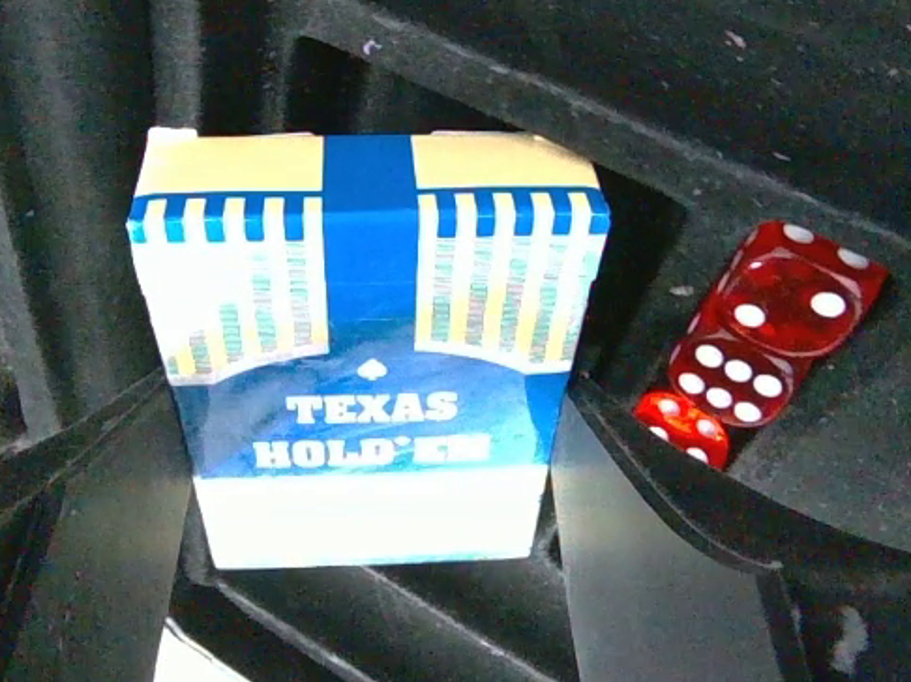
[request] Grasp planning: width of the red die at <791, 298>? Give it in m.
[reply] 0.02 m
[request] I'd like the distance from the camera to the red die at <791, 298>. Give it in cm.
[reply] 11 cm
